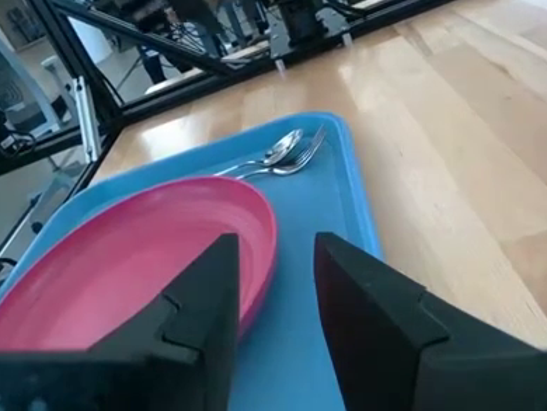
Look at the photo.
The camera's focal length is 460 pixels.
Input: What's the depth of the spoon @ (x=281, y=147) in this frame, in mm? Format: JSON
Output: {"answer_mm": 479}
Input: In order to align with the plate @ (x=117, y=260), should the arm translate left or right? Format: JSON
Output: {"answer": "left"}
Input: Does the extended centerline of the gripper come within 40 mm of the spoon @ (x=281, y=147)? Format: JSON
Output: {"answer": false}
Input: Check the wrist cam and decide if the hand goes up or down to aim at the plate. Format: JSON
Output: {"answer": "down"}
